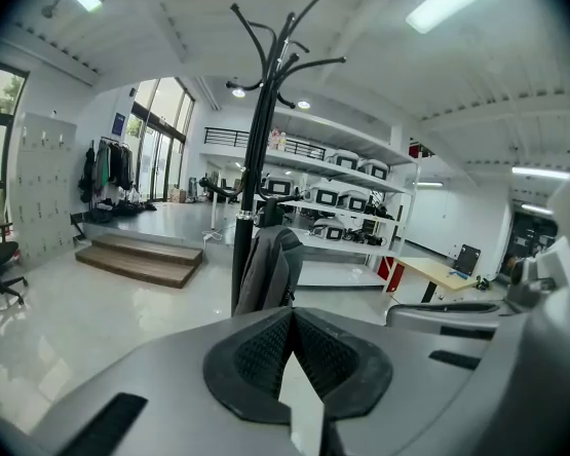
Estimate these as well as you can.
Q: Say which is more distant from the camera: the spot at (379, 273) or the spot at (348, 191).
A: spot at (379, 273)
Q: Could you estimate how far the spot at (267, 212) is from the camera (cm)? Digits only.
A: 40
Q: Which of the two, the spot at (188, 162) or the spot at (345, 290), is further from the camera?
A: spot at (188, 162)
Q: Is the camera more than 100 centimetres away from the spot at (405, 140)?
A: yes
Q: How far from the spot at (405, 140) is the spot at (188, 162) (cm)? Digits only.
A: 713
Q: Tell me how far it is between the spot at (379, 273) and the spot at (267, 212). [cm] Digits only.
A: 241
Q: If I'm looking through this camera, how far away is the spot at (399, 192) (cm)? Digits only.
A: 178
